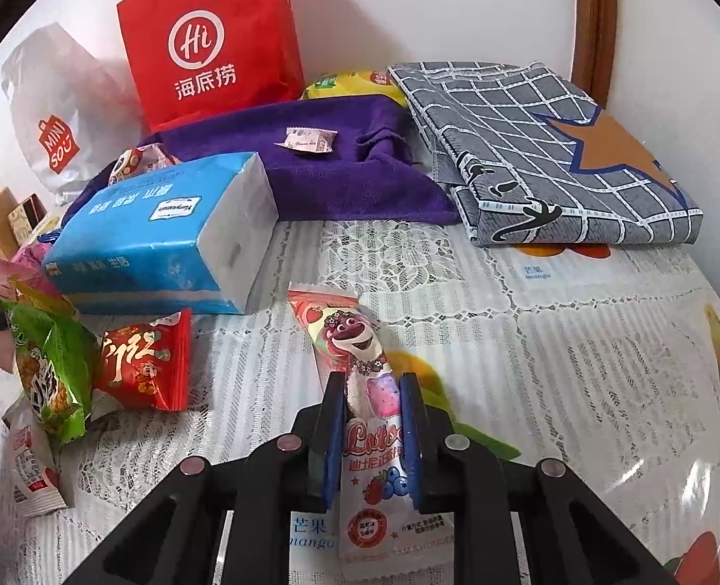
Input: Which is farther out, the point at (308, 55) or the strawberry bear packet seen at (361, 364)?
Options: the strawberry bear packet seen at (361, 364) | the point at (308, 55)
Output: the point at (308, 55)
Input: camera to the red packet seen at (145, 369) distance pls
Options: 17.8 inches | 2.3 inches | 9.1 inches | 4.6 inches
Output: 4.6 inches
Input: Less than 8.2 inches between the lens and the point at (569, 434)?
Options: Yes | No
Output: Yes
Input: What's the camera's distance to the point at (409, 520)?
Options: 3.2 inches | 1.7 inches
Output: 3.2 inches
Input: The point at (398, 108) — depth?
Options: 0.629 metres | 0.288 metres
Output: 0.288 metres
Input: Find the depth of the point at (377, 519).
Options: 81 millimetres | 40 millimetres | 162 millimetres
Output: 81 millimetres
